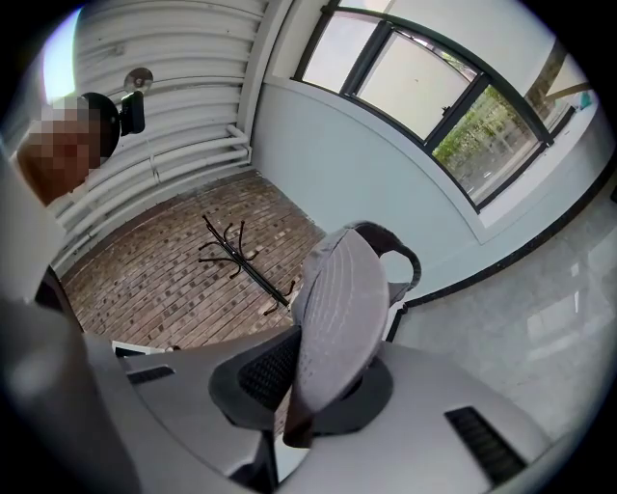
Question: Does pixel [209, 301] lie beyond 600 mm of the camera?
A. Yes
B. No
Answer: A

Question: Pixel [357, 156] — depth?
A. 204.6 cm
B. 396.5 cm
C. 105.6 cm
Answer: C

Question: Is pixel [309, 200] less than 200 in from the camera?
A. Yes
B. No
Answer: A

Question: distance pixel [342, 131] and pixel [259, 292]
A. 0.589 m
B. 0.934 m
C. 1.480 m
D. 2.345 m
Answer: C

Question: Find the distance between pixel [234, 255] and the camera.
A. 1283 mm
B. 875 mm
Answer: B

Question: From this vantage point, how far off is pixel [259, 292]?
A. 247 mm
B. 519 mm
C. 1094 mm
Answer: C

